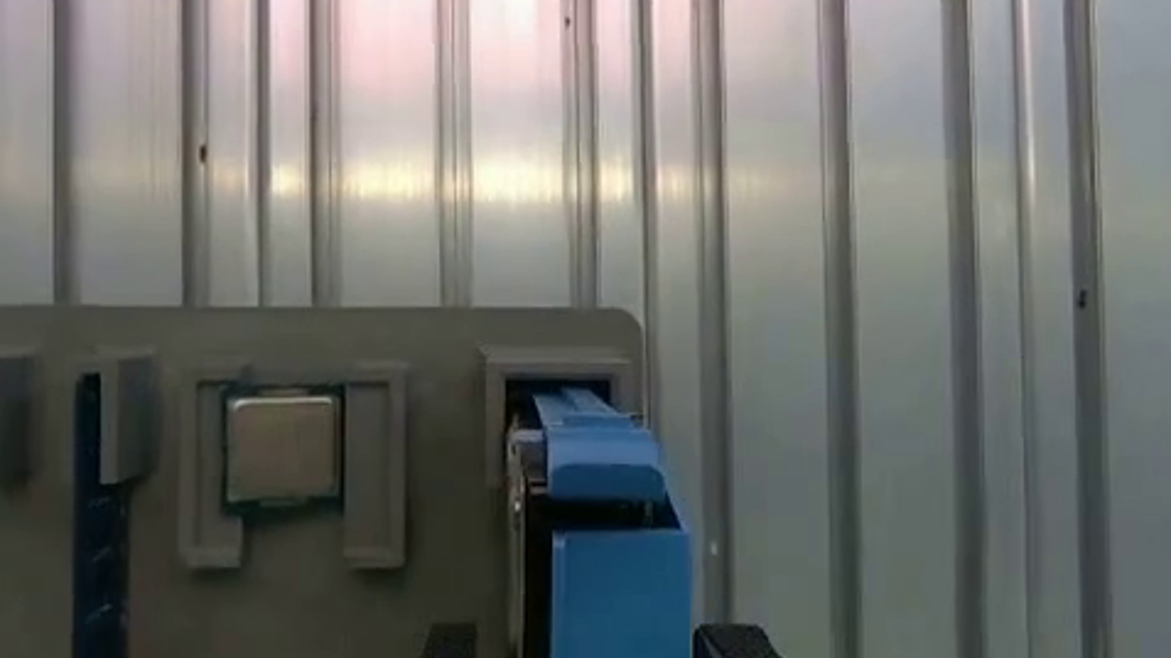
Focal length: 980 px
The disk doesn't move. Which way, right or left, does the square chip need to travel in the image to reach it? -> right
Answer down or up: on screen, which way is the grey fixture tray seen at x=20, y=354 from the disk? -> up
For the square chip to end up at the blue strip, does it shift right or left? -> left
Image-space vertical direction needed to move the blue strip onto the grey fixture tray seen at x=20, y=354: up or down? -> up
